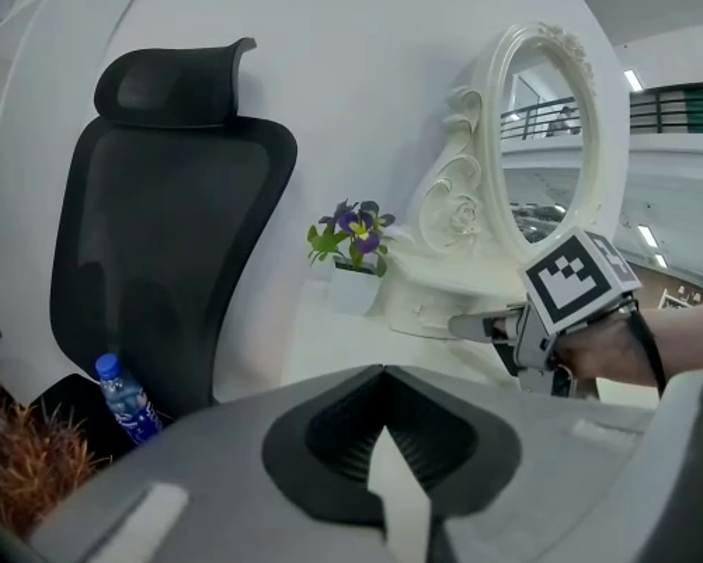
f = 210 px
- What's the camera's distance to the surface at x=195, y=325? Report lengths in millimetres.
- 266 millimeters.
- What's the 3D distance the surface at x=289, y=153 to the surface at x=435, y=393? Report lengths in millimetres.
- 314 millimeters.
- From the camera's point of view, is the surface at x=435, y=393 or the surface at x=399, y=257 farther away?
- The surface at x=399, y=257.
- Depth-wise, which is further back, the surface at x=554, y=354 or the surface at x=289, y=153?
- The surface at x=289, y=153.
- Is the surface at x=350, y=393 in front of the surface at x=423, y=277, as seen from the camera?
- Yes.
